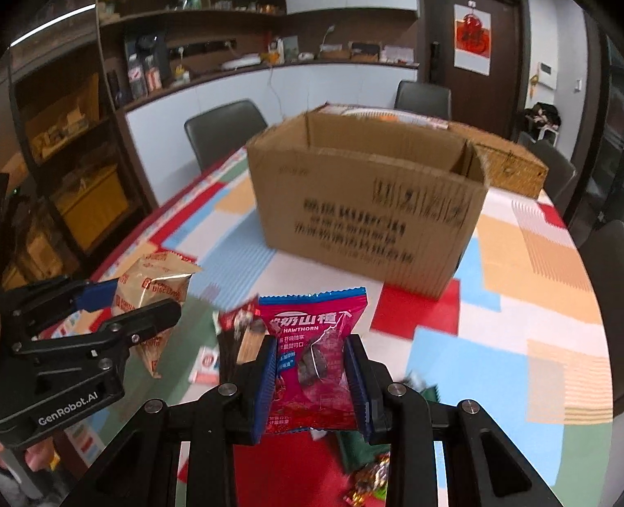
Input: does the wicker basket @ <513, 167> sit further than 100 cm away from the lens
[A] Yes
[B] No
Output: [B]
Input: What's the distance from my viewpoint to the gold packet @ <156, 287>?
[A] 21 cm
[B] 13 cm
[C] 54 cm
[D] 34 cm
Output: [B]
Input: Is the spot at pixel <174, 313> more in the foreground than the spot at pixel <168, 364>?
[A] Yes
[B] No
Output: [A]
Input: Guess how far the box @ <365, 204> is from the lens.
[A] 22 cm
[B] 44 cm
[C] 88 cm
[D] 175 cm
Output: [A]
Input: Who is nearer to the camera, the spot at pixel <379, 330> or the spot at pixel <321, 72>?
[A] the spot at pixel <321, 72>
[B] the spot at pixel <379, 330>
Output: [B]
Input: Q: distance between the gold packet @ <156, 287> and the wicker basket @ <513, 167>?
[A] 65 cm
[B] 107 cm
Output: [A]
